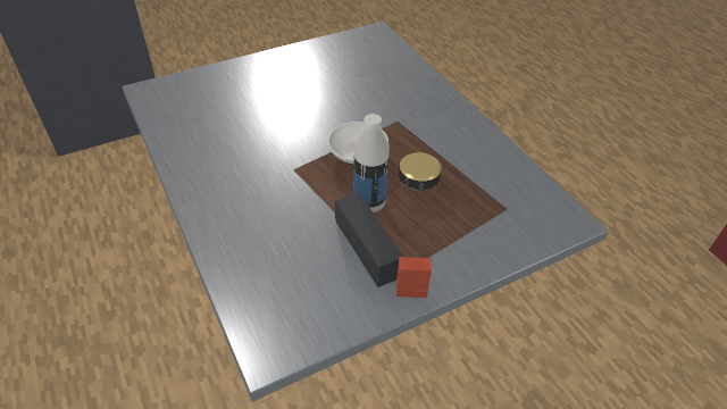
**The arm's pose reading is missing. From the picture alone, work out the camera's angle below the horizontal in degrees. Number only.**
46

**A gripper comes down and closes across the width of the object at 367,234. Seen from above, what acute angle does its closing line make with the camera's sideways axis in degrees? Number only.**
28

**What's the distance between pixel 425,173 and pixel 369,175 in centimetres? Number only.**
15.2

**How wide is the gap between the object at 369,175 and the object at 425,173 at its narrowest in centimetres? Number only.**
5.0

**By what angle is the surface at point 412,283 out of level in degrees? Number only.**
90

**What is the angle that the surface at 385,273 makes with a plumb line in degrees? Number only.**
0

